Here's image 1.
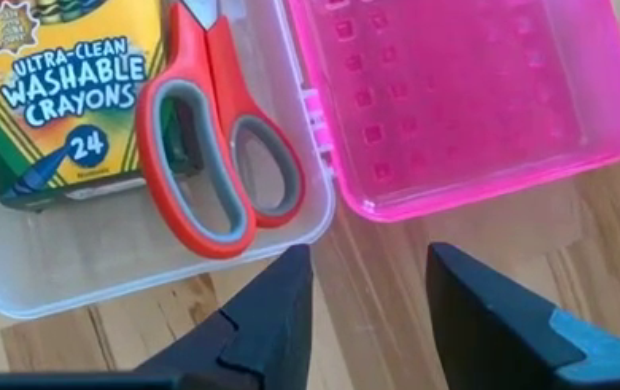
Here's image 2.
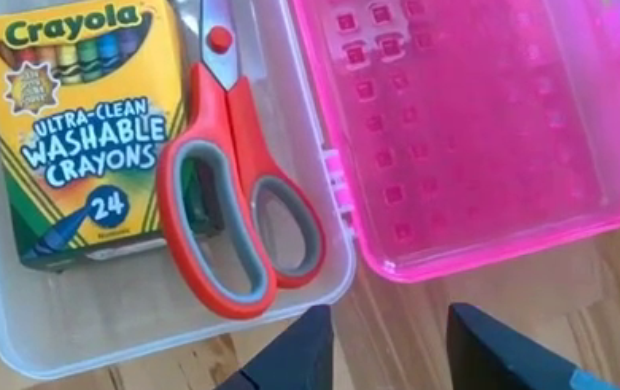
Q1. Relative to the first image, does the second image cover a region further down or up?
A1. up

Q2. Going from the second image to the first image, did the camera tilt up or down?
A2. down

